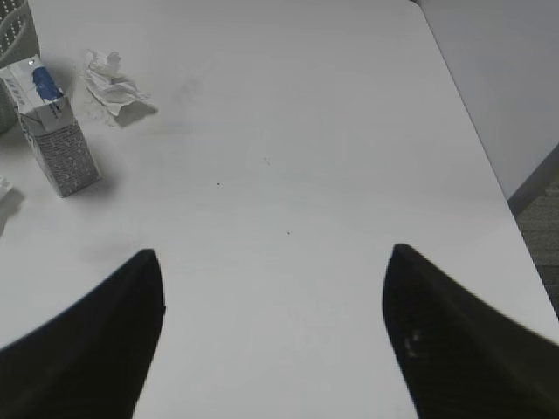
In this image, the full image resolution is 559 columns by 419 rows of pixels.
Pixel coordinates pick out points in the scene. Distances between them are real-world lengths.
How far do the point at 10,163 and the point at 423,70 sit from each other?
1.449 feet

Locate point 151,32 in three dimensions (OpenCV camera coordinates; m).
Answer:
(-0.156, -0.193, 0.518)

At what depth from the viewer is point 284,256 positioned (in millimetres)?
350

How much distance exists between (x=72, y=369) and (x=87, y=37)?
0.529 meters

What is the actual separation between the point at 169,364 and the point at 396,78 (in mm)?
374

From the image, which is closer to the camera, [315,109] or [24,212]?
[24,212]

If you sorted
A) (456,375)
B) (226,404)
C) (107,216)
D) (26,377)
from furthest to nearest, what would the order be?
(107,216) > (226,404) > (456,375) > (26,377)

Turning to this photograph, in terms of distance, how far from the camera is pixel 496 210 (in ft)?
1.243

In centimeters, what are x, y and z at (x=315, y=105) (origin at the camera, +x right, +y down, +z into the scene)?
(3.7, -9.5, 45.8)

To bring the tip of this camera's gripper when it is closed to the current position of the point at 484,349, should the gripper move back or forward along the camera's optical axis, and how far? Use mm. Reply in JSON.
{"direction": "back", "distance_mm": 47}

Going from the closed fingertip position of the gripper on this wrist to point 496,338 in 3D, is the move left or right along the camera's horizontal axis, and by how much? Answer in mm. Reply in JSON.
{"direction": "right", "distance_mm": 40}

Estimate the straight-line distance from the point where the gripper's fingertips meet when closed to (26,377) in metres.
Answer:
0.068

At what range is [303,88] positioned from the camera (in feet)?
1.549

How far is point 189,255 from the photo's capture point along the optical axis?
0.351m

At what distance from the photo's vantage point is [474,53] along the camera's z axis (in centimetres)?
45.3

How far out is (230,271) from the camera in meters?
0.343

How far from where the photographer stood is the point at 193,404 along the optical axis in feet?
0.939

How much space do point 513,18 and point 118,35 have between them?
422 mm

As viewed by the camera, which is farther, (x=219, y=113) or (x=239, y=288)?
(x=219, y=113)

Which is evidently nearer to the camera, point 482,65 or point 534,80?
point 534,80

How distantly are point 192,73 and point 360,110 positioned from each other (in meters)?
0.190

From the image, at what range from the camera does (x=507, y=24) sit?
0.397m

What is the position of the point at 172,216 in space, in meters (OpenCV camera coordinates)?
(-0.095, 0.019, 0.373)

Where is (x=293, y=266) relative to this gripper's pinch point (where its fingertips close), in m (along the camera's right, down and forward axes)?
(0.010, 0.033, 0.223)

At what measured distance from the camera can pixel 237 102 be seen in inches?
17.97

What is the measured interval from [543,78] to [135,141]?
0.365 m

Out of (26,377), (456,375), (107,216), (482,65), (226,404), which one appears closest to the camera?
(26,377)
